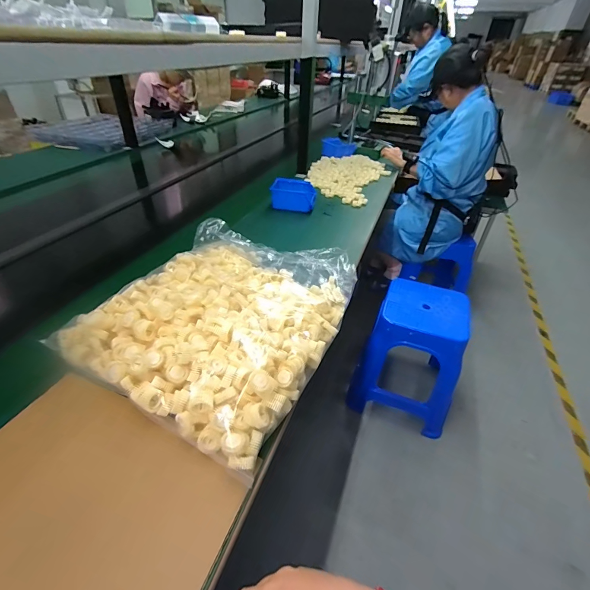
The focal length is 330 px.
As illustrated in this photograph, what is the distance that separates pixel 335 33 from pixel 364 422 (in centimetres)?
207.7

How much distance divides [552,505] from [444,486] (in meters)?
0.32

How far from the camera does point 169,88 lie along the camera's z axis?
229.4 cm

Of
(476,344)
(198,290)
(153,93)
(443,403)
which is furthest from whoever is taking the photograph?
(153,93)

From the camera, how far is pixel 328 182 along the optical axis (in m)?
1.30

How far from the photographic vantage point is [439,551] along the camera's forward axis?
1043 mm

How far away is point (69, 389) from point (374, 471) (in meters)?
1.08

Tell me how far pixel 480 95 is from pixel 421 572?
5.609 ft

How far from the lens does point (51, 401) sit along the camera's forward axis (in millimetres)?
472

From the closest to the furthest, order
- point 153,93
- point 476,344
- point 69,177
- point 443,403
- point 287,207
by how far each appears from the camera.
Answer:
point 287,207 → point 443,403 → point 69,177 → point 476,344 → point 153,93

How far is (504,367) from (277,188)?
4.571ft

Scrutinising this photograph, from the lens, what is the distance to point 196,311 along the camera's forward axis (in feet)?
1.89

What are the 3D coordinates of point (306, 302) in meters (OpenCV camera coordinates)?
(0.023, 0.015, 0.652)

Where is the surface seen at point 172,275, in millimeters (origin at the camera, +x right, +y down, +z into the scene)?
(-240, -39, 646)

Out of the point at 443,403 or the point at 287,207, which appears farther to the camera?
the point at 443,403

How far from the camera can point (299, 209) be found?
3.539 feet

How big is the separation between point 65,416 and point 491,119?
5.350 feet

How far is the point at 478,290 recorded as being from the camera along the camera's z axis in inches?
81.95

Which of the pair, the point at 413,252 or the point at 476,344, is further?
the point at 476,344

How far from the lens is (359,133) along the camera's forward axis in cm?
171.8

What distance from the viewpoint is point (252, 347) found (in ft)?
1.67

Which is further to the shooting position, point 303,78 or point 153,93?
point 153,93

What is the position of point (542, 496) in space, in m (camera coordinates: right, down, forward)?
(0.824, 0.670, 1.095)
